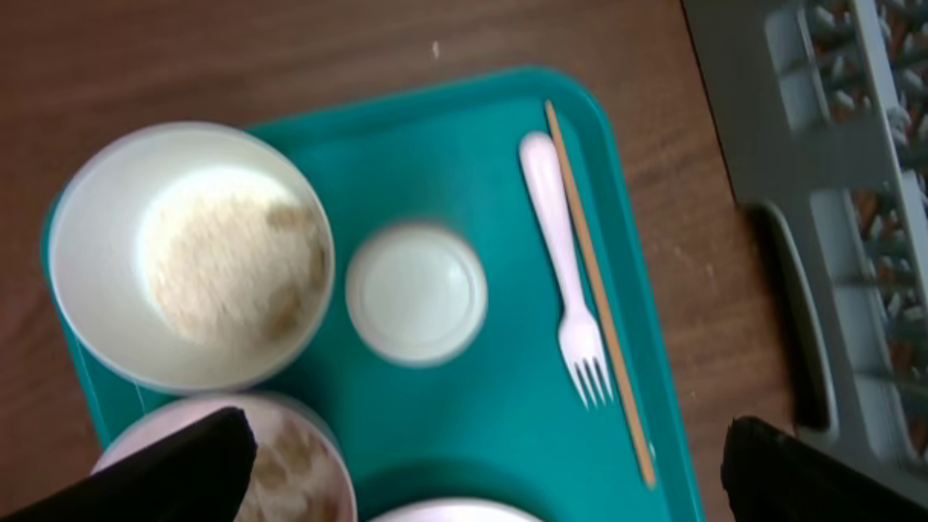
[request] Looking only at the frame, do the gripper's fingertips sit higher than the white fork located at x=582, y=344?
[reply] no
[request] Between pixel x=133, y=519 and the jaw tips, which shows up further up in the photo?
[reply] the jaw tips
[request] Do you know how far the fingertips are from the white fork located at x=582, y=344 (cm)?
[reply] 20.9 cm
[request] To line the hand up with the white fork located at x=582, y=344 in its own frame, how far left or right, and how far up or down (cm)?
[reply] 5.5 cm right and 10.3 cm down
